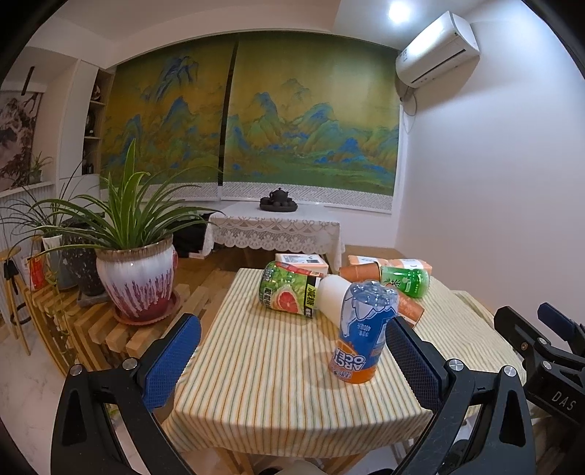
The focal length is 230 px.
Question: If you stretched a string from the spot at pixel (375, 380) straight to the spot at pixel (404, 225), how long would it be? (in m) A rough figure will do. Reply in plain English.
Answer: The spot at pixel (375, 380) and the spot at pixel (404, 225) are 1.78 meters apart.

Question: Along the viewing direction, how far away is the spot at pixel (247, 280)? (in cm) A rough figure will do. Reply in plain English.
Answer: The camera sees the spot at pixel (247, 280) at a depth of 51 centimeters.

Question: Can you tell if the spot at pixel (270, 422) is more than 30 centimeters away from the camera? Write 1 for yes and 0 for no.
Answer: 0

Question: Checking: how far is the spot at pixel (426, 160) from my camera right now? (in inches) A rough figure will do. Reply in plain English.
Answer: Measured from the camera, the spot at pixel (426, 160) is 54 inches away.

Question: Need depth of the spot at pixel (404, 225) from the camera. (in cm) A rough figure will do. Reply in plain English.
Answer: The spot at pixel (404, 225) sits 177 centimeters from the camera.

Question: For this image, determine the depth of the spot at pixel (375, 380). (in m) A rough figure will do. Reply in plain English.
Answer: In this image, the depth of the spot at pixel (375, 380) is roughly 0.25 meters.

